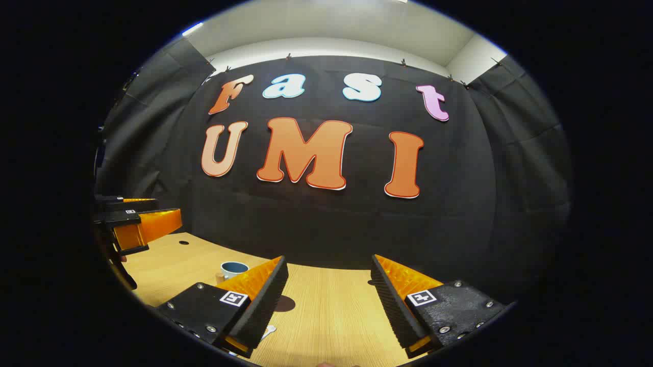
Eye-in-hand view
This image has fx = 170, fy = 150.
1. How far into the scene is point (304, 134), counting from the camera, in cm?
It's about 57.8 cm away.
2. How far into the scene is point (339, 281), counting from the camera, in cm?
It's about 48.8 cm away.
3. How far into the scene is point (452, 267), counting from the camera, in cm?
It's about 50.7 cm away.
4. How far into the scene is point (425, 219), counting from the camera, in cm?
It's about 52.5 cm away.
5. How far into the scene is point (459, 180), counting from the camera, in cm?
It's about 51.6 cm away.
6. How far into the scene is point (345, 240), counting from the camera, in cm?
It's about 55.9 cm away.
